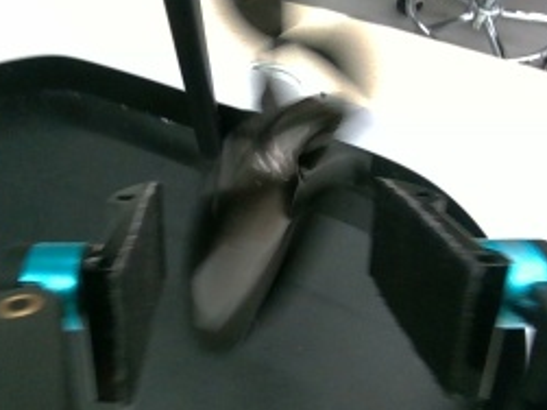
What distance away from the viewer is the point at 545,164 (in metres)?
0.270

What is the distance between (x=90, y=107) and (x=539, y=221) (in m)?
0.241

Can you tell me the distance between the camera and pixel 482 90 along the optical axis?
11.60 inches

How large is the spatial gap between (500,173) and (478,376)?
8.29 inches

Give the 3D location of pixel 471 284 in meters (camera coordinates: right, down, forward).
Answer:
(0.030, 0.012, 0.076)

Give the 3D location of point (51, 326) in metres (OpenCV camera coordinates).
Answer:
(-0.029, 0.016, 0.059)

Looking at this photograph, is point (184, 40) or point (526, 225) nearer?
point (184, 40)

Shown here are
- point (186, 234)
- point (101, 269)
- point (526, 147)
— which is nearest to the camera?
point (101, 269)

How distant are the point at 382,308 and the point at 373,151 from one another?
9.1cm

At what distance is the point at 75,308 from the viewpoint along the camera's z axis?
0.069m

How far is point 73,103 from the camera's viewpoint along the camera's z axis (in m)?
0.251

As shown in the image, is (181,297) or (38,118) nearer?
(181,297)

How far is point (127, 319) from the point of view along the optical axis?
0.240ft

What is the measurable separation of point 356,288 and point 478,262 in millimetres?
139

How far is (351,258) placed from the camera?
0.716 ft

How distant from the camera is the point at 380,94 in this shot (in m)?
0.286

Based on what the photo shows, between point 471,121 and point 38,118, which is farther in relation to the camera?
point 471,121

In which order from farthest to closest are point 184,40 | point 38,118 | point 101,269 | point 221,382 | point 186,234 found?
point 38,118 → point 186,234 → point 221,382 → point 184,40 → point 101,269

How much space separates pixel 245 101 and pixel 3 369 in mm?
232

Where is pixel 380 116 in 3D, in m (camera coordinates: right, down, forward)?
(0.060, -0.050, 0.279)

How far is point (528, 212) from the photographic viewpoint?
255 mm

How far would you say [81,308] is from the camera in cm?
7.0

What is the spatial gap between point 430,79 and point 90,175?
0.206 m
